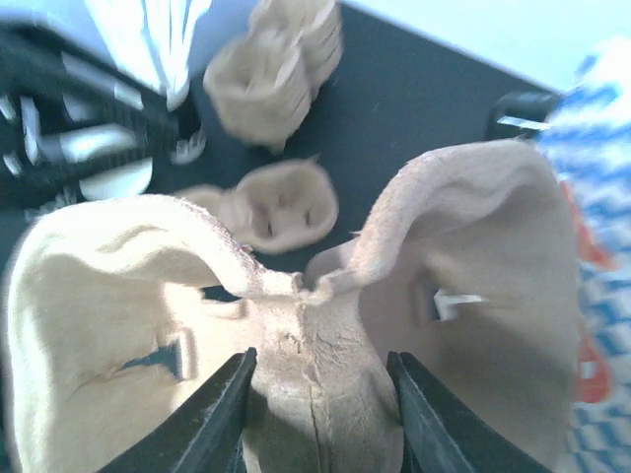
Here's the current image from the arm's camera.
Farther one, the carrier located at (x=473, y=256) or the point at (x=322, y=203)?

The point at (x=322, y=203).

Tell me the distance from the camera to the point at (x=553, y=85).

About 21.2 inches.

What's the depth to the point at (x=438, y=74)?

About 22.6 inches.

How distant is the point at (x=553, y=85) from the carrier located at (x=473, y=256)?

About 21.3 inches.

How far off is the point at (x=509, y=88) from whoever took this picture?

About 21.4 inches.

